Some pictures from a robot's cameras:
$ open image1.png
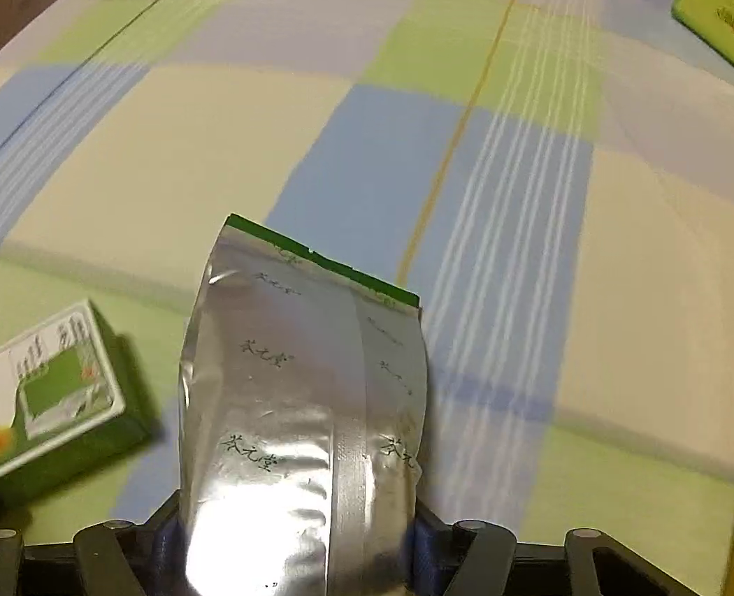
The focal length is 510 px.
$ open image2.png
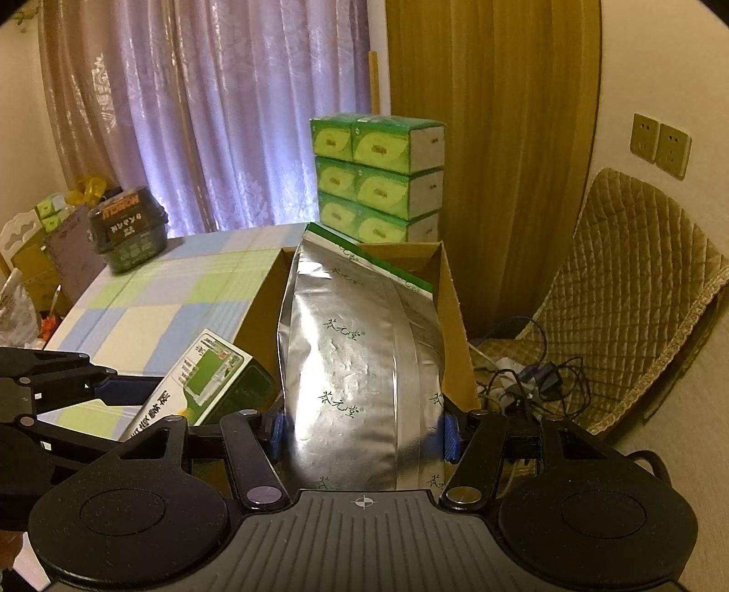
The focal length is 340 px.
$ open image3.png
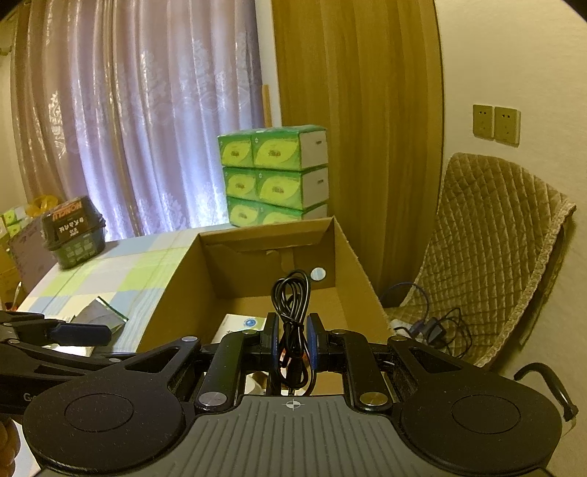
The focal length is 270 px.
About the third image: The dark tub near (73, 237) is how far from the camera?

57.4 centimetres

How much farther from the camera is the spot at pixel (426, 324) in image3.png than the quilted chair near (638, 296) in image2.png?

19.2 centimetres

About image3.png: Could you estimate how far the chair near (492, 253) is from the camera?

51.7 centimetres

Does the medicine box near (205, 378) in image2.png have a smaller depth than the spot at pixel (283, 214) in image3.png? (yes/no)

yes

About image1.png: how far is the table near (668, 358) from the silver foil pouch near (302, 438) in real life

17.7 centimetres

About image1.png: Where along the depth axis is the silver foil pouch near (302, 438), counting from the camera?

11.2 centimetres

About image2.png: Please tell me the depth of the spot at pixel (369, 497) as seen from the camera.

5.8 centimetres

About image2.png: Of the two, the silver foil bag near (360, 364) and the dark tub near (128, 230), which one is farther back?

the dark tub

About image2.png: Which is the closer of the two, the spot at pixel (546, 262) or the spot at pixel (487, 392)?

the spot at pixel (487, 392)

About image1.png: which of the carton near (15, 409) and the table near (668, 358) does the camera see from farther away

the table

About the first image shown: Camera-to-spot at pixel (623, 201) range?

25.4 centimetres

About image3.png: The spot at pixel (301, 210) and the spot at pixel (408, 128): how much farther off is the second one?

13.9 centimetres

